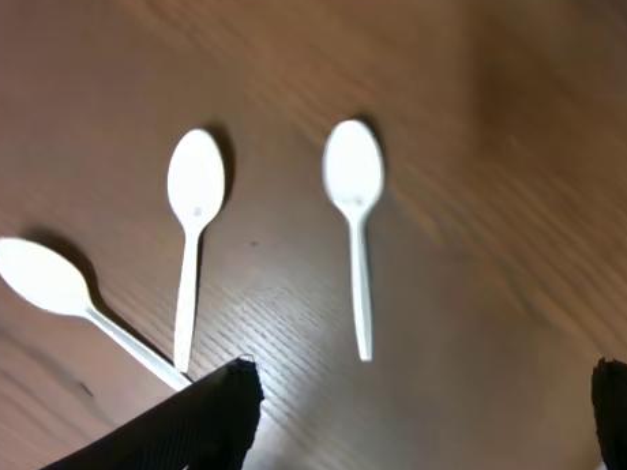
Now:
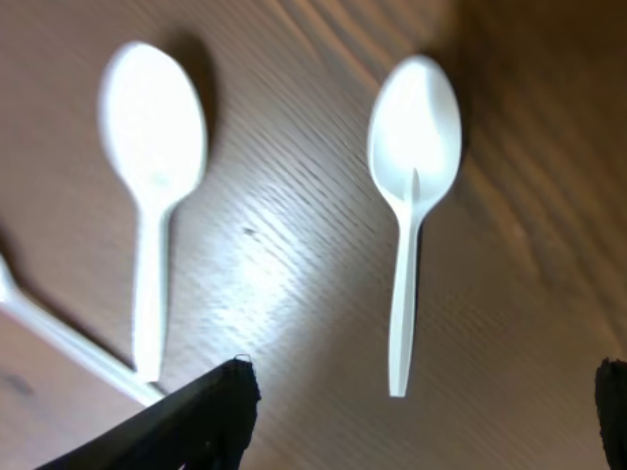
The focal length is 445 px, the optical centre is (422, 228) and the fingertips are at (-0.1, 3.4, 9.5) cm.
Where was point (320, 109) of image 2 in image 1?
[296, 161]
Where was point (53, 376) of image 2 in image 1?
[112, 378]
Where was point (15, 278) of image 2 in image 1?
[93, 296]
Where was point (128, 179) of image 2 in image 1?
[177, 214]
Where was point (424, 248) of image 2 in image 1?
[369, 239]
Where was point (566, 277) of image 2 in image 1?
[466, 248]
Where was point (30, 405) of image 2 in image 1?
[91, 407]
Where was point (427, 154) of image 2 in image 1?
[361, 176]
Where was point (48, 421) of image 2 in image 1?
[103, 421]
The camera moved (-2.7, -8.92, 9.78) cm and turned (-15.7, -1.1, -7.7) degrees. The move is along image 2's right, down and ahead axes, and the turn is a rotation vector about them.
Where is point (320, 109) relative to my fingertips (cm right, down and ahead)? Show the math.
In image 1: (296, 161)
Lens distortion: small
With the camera's turn undone = (296, 161) rotated by (15.7, 1.1, 7.7) degrees = (314, 11)
Parallax in y = 11 − 109 = -98 px
Pixels from centre = 11 − 228 = -217 px
Depth = (focal length × move down − pixels from centre × move ahead) / parallax = (445 × (-8.92) − (-217) × 9.78) / (-98) = (-3969.4 − (-2122.26)) / (-98) = -1847.14 / (-98) = 18.8 cm
Right of the camera = (x − centre x) × depth / focal length = (320 − 422) × 18.8 / 445 = -4.3 cm
Down from the camera = (y − centre y) × depth / focal length = (109 − 228) × 18.8 / 445 = -5.0 cm
From the fingertips = (right, down, depth) − fingertips = (-4.3, -5.0, 18.8) − (-0.1, 3.4, 9.5) = (-4.2, -8.4, 9.3) cm
Between the fingers? no
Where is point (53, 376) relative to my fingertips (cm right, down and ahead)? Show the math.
In image 1: (112, 378)
Lens distortion: small
With the camera's turn undone = (112, 378) rotated by (15.7, 1.1, 7.7) degrees = (128, 211)
Parallax in y = 211 − 376 = -165 px
Pixels from centre = 211 − 228 = -17 px
Depth = (focal length × move down − pixels from centre × move ahead) / parallax = (445 × (-8.92) − (-17) × 9.78) / (-165) = (-3969.4 − (-166.26)) / (-165) = -3803.14 / (-165) = 23.0 cm
Right of the camera ≈ -19.4 cm
Down from the camera ≈ 7.8 cm
From the fingertips = (right, down, depth) − fingertips = (-19.4, 7.8, 23.0) − (-0.1, 3.4, 9.5) = (-19.3, 4.4, 13.5) cm
Between the fingers? no
